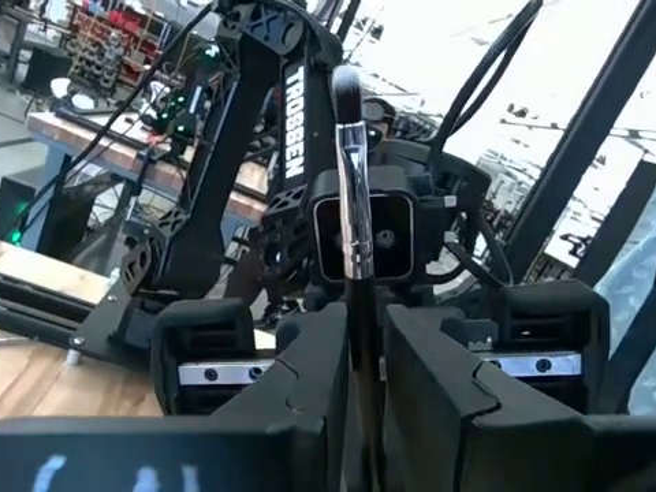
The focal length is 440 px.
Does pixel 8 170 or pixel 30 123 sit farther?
pixel 8 170

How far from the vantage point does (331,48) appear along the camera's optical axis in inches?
14.73

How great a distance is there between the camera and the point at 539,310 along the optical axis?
0.610 feet

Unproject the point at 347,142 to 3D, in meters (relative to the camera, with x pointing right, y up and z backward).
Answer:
(0.004, 0.020, -0.088)

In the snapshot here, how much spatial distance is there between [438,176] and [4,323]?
0.464m

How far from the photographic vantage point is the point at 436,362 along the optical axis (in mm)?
74

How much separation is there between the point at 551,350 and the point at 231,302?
14.2 centimetres

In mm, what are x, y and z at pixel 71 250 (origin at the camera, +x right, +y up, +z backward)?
(-1090, -21, -1886)

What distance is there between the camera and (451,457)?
66 millimetres

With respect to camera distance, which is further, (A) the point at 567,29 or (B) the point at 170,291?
(A) the point at 567,29

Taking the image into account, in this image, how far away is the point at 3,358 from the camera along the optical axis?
1.400 feet

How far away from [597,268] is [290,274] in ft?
8.075

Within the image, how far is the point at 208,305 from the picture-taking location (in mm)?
200

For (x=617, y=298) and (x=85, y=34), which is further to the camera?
(x=85, y=34)

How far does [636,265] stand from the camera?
6.599 ft

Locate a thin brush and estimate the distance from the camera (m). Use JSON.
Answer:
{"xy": [351, 205], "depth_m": 0.092}

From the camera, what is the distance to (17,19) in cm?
440.6

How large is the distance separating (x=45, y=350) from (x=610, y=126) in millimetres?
640
